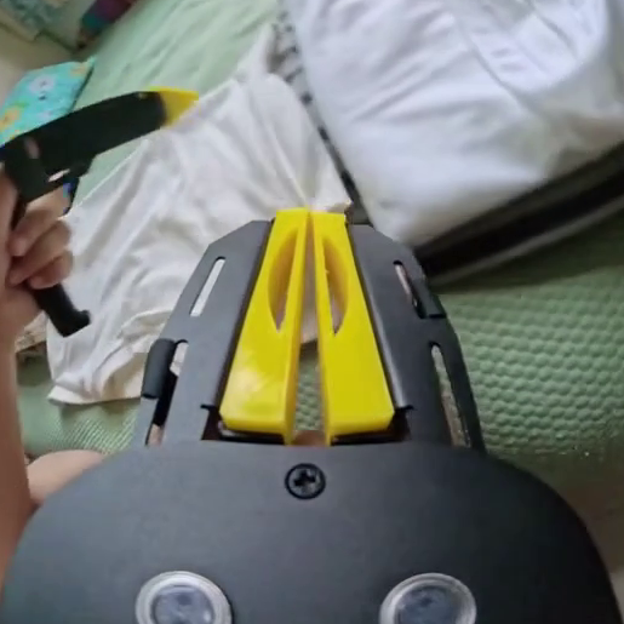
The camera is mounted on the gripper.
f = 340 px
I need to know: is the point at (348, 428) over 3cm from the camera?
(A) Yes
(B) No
(A) Yes

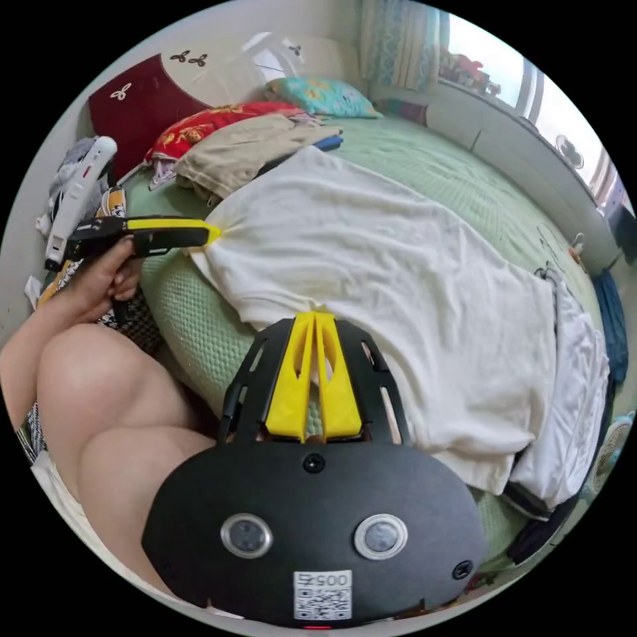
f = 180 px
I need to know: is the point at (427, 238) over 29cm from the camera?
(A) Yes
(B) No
(B) No

